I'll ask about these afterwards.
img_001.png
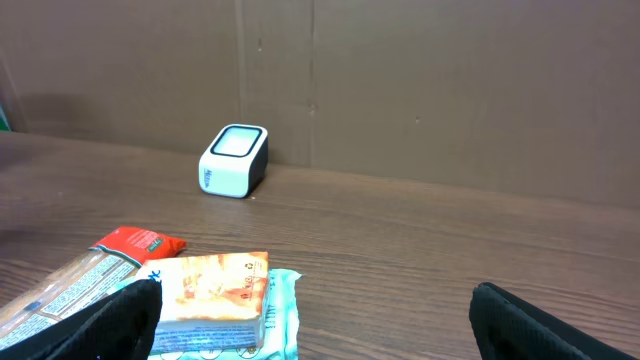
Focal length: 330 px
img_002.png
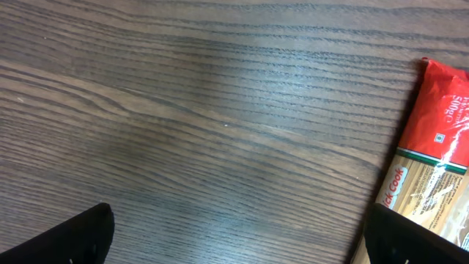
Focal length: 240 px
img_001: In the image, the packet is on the left.
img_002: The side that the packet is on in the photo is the right.
